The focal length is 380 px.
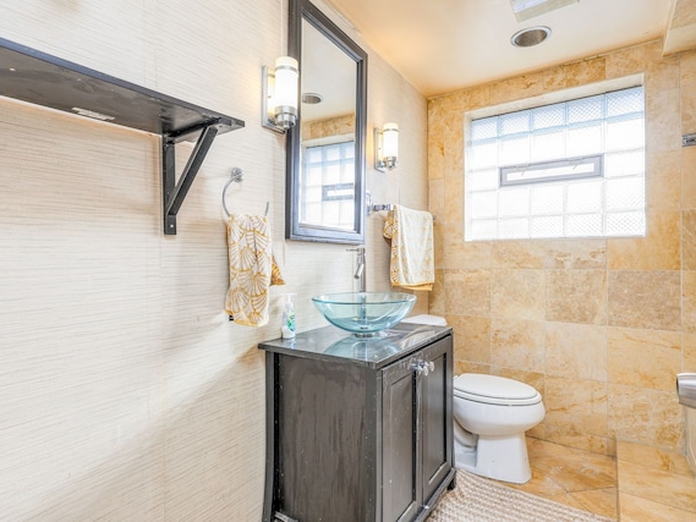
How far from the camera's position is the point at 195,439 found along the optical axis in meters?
1.20

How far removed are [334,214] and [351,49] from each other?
83cm

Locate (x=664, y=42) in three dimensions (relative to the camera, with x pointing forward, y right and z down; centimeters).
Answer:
(194, 163, -113)

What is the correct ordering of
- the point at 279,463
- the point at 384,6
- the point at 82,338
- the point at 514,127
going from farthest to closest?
1. the point at 514,127
2. the point at 384,6
3. the point at 279,463
4. the point at 82,338

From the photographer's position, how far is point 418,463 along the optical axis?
4.89ft

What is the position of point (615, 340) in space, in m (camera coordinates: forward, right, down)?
(2.15, 1.53, 0.45)

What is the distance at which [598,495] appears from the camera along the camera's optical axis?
1815 mm

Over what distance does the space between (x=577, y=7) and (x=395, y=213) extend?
130cm

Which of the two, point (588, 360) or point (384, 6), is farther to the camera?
point (588, 360)

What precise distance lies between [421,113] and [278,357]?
2.04m

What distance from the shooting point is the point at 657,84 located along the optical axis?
2.05 metres

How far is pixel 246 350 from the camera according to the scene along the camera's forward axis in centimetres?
140

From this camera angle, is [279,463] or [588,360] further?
[588,360]

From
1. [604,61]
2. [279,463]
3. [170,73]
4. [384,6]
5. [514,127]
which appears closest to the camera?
[170,73]

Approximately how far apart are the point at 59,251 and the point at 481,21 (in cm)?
205

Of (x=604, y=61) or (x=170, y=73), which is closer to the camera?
(x=170, y=73)

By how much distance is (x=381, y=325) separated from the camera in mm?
1572

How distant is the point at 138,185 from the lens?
108cm

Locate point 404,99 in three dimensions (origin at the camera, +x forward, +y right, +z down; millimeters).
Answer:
(2467, 365, -1042)

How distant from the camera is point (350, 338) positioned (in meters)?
1.55

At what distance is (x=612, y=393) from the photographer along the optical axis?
2160 millimetres

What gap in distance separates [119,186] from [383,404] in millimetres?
1011

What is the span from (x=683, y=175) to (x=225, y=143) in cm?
227
